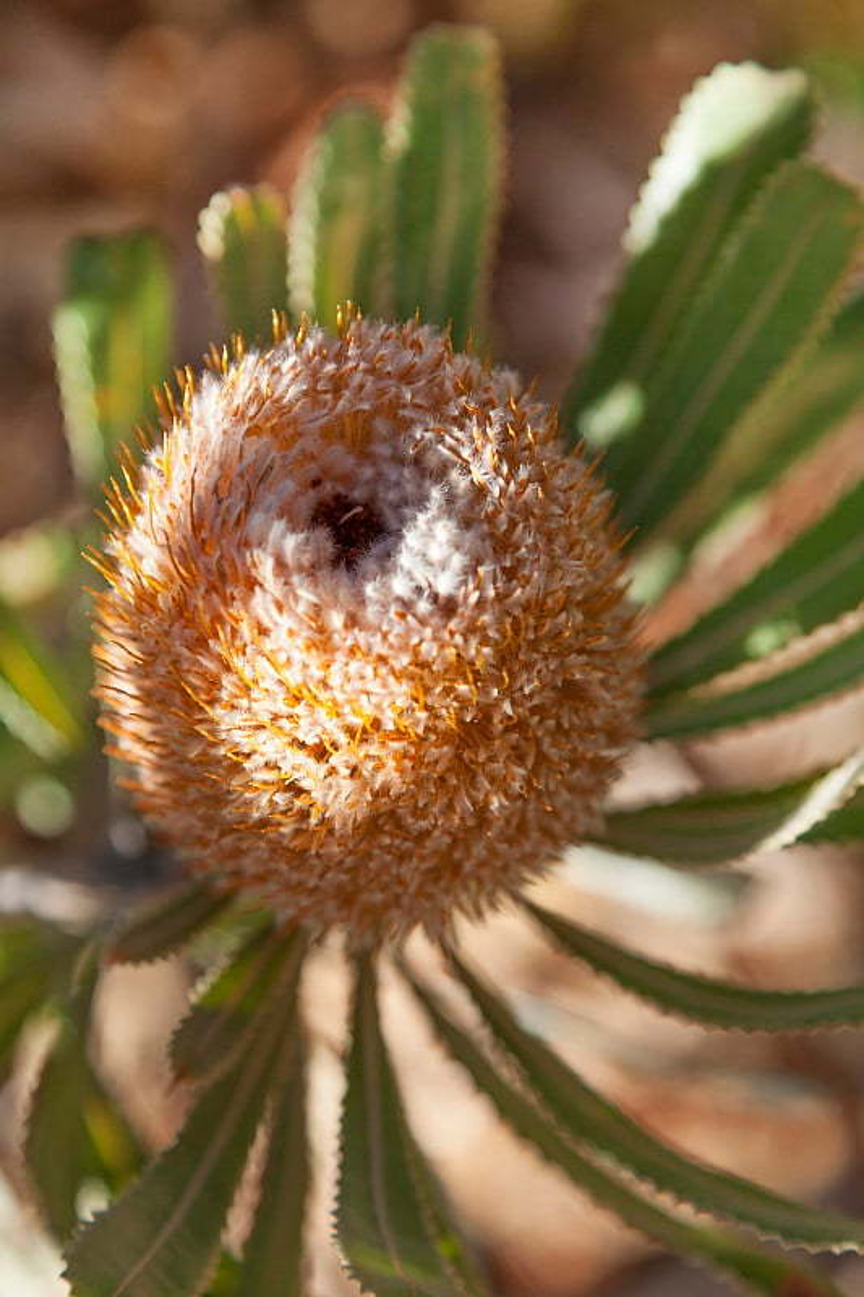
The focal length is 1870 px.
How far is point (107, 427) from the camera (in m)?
0.34
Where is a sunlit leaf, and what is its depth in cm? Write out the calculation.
Location: (686, 229)
Edges: (579, 436), (767, 73)
Apparent span = sqrt((767 - 579)**2 + (436 - 73)**2) = 409 px
Physical span ~ 6.9 cm
Distance = focal length * physical span / apparent span = 1870 * 6.9 / 409 = 31.5 cm
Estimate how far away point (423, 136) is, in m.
0.32
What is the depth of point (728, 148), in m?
0.31
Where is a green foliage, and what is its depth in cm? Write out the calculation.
Location: (444, 177)
Edges: (454, 31), (454, 342)
Apparent span = 342 - 31 = 311 px
Physical span ~ 5.4 cm
Distance = focal length * physical span / apparent span = 1870 * 5.4 / 311 = 32.5 cm
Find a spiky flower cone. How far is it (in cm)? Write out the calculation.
Location: (363, 633)
Edges: (320, 331), (407, 924)
Apparent span = sqrt((407 - 320)**2 + (924 - 331)**2) = 599 px
Physical span ~ 8.1 cm
Distance = focal length * physical span / apparent span = 1870 * 8.1 / 599 = 25.3 cm
